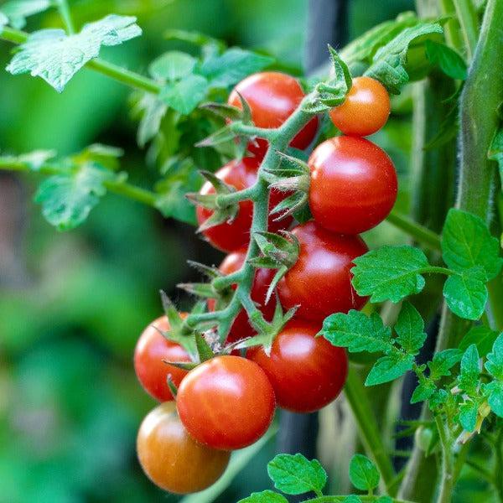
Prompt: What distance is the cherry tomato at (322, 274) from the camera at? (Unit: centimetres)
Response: The camera is 33.5 cm from the cherry tomato at (322, 274).

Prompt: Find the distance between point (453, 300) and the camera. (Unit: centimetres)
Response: Its depth is about 32.0 cm.

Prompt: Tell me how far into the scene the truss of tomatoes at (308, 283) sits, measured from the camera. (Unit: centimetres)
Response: It's 33.6 cm away.

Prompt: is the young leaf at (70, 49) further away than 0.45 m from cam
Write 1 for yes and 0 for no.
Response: 0

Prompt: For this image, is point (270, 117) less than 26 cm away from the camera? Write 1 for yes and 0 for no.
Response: 0

